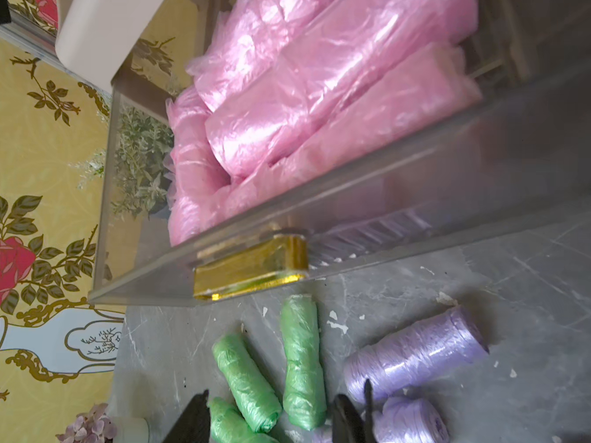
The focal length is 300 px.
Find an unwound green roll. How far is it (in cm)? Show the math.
Location: (252, 390)
Edge pixels: (231, 392), (261, 374)
Size in pixels = sqrt((261 - 231)^2 + (392 - 374)^2) = 35 px
Actual size: about 3.6 cm
Distance = focal length * actual size / size in pixels = 300 * 3.6 / 35 = 30.9 cm
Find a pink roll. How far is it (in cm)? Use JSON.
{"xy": [390, 14], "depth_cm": 9.1}
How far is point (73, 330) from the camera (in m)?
0.632
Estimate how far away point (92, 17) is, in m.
0.150
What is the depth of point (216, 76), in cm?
14.6
